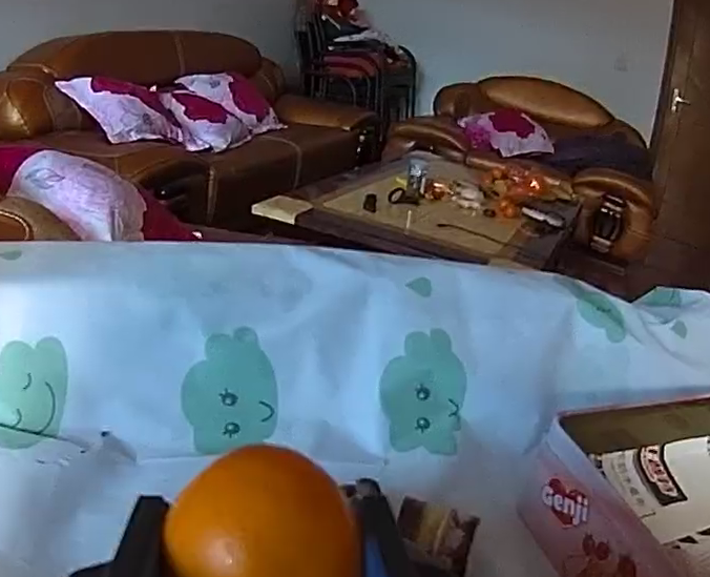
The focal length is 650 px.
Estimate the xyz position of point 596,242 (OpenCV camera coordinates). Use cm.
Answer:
(131.2, -26.8, 332.0)

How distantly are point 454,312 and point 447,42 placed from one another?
14.349ft

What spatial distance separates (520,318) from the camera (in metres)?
0.330

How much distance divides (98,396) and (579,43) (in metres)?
4.463

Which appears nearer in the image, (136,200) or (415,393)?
(415,393)

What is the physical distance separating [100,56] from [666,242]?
374.7 cm

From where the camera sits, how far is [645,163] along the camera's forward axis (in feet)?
11.718

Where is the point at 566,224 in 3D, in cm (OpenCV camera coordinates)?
(72.6, -22.7, 211.4)

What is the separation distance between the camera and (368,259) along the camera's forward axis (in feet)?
1.105

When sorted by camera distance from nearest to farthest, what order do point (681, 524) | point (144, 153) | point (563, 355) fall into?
point (681, 524) → point (563, 355) → point (144, 153)

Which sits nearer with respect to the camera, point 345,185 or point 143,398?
point 143,398

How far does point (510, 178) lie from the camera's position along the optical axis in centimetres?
226.6

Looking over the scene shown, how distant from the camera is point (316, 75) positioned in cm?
407.9

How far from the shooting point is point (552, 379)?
0.325 m

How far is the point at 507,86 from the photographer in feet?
12.904

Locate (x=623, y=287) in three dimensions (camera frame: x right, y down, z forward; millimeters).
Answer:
(1417, -31, 3182)

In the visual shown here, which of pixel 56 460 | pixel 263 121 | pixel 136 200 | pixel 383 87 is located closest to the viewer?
pixel 56 460

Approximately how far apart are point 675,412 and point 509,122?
11.758ft

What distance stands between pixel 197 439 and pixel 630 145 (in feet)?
12.708

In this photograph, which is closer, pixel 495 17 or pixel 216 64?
pixel 216 64

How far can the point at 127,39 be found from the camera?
2.696 meters

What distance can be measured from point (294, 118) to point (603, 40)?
2232 millimetres

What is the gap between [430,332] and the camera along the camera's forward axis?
314 mm
